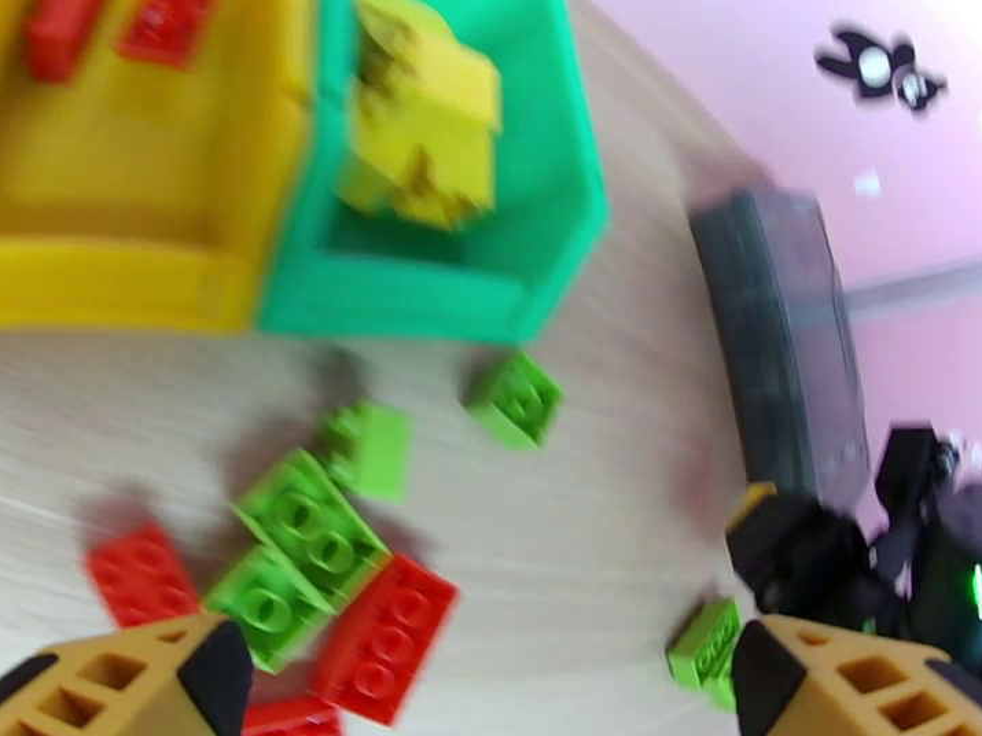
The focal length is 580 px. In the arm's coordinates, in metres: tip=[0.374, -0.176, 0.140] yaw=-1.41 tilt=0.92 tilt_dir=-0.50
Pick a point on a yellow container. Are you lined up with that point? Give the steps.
Yellow container: at (113, 198)
Where the gripper would land if lowered vertically: (286, 572)
Offset right in the image ≈ -0.073 m
Offset up in the image ≈ 0.123 m
Image right, in the arm's axes = (cos(yaw), sin(yaw)) = (cos(-1.41), sin(-1.41)) = (0.160, -0.987)
Image up, in the arm's axes = (-sin(yaw), cos(yaw)) = (0.987, 0.160)
Move = offset right · image right + offset up · image up = -0.073 · (0.160, -0.987) + 0.123 · (0.987, 0.160) = (0.110, 0.092) m
Goal = tip + move = (0.374, -0.176) + (0.110, 0.092) = (0.484, -0.084) m
Length of the move = √(0.110² + 0.092²) = 0.143 m
Lined up (within 0.02 m)? 0.143 ≥ 0.02, so no
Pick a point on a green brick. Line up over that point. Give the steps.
Green brick: at (297, 511)
Where the gripper would land if lowered vertically: (286, 572)
Offset right in the image ≈ 0.007 m
Offset up in the image ≈ 0.020 m
Image right, in the arm's axes = (cos(yaw), sin(yaw)) = (cos(-1.41), sin(-1.41)) = (0.160, -0.987)
Image up, in the arm's axes = (-sin(yaw), cos(yaw)) = (0.987, 0.160)
Move = offset right · image right + offset up · image up = 0.007 · (0.160, -0.987) + 0.020 · (0.987, 0.160) = (0.021, -0.004) m
Goal = tip + move = (0.374, -0.176) + (0.021, -0.004) = (0.395, -0.180) m
Length of the move = √(0.021² + (-0.004)²) = 0.021 m
Lined up before moving (within 0.02 m)? 0.021 ≥ 0.02, so no
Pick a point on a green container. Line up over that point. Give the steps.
Green container: at (353, 273)
Where the gripper would land if lowered vertically: (286, 572)
Offset right in the image ≈ 0.009 m
Offset up in the image ≈ 0.096 m
Image right, in the arm's axes = (cos(yaw), sin(yaw)) = (cos(-1.41), sin(-1.41)) = (0.160, -0.987)
Image up, in the arm's axes = (-sin(yaw), cos(yaw)) = (0.987, 0.160)
Move = offset right · image right + offset up · image up = 0.009 · (0.160, -0.987) + 0.096 · (0.987, 0.160) = (0.096, 0.006) m
Goal = tip + move = (0.374, -0.176) + (0.096, 0.006) = (0.470, -0.170) m
Length of the move = √(0.096² + 0.006²) = 0.096 m
Lined up before moving (within 0.02 m)? 0.096 ≥ 0.02, so no
